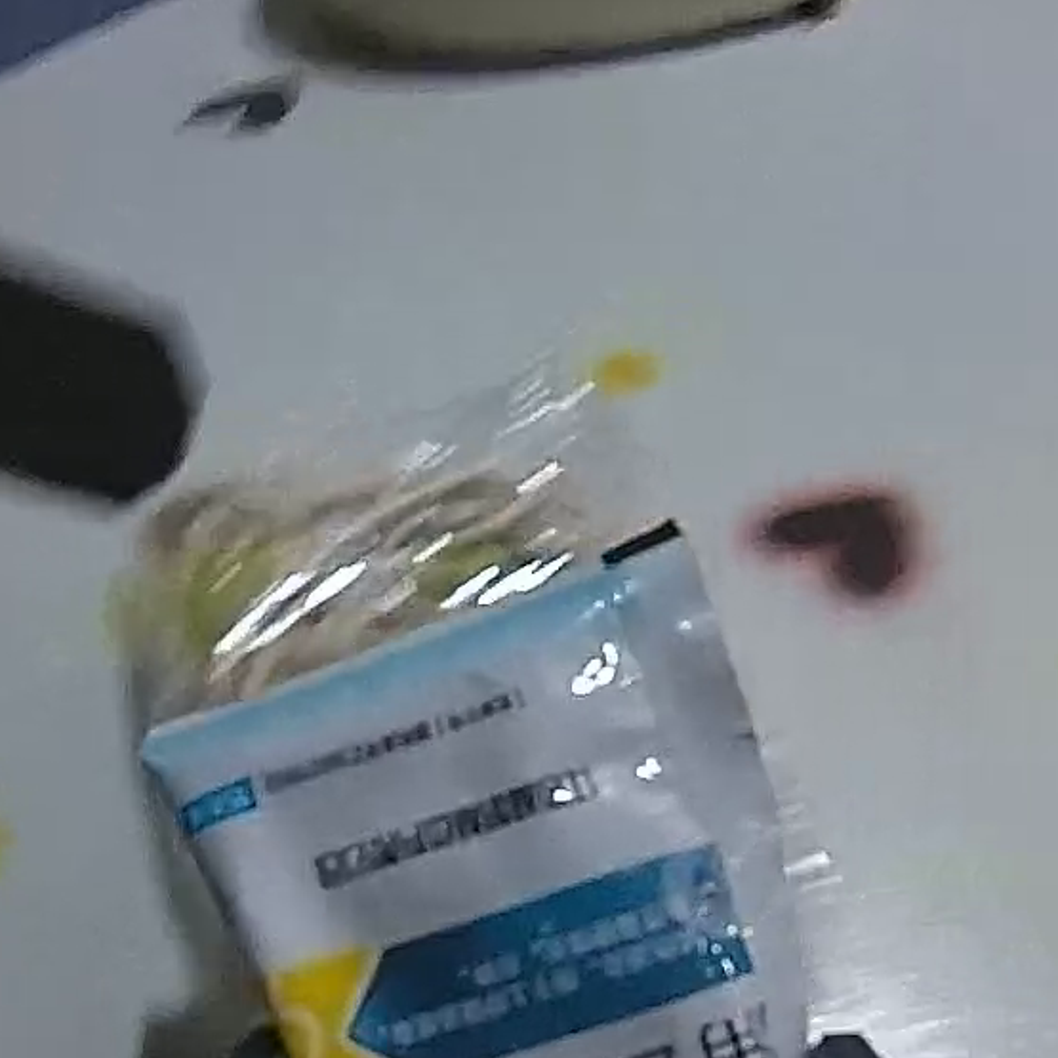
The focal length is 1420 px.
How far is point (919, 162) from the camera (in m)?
0.330
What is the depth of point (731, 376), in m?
0.279
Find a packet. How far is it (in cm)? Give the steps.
Location: (492, 847)
Edge pixels: (266, 981), (773, 797)
Span in the image = sqrt((773 - 266)^2 + (981 - 797)^2) = 539 px
Physical span: about 5.1 cm
Depth = focal length * physical span / span in the image = 1420 * 5.1 / 539 = 13.4 cm
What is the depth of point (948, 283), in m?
0.298
